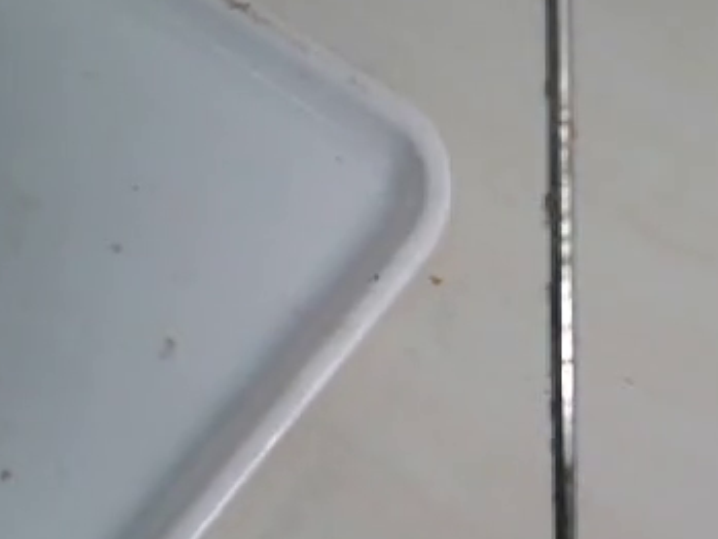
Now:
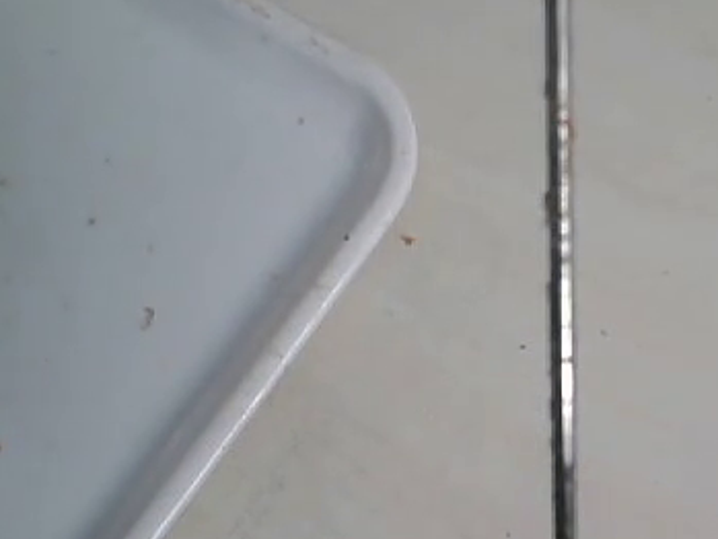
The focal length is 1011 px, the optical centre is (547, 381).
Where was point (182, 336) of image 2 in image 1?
[203, 367]
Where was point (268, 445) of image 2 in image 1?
[286, 482]
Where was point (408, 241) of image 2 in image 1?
[437, 281]
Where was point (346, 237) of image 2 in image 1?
[376, 276]
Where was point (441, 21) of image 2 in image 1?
[478, 65]
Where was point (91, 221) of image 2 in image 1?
[116, 246]
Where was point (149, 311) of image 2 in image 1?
[169, 341]
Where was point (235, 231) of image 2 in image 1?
[262, 263]
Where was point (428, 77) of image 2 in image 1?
[463, 119]
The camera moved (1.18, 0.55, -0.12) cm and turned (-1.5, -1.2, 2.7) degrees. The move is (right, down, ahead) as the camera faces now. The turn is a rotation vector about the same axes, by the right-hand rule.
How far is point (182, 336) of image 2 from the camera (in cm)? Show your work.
Match in image 1: (203, 367)
Lens distortion: small
Corrected for the turn = (203, 367) rotated by (1.5, 1.2, -2.7) degrees = (225, 356)
Disparity in x = 225 − 182 = 43 px
Pixels from centre = 225 − 547 = -322 px
Depth = (focal length × move right − pixels from centre × move ahead) / disparity = (1011 × 1.18 − (-322) × (-0.12)) / 43 = (1192.98 − 38.64) / 43 = 1154.34 / 43 = 26.8 cm
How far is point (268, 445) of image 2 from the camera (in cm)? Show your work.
Match in image 1: (286, 482)
Lens distortion: small
Corrected for the turn = (286, 482) rotated by (1.5, 1.2, -2.7) degrees = (313, 466)
Disparity in x = 313 − 268 = 45 px
Pixels from centre = 313 − 547 = -234 px
Depth = (focal length × move right − pixels from centre × move ahead) / disparity = (1011 × 1.18 − (-234) × (-0.12)) / 45 = (1192.98 − 28.08) / 45 = 1164.9 / 45 = 25.9 cm
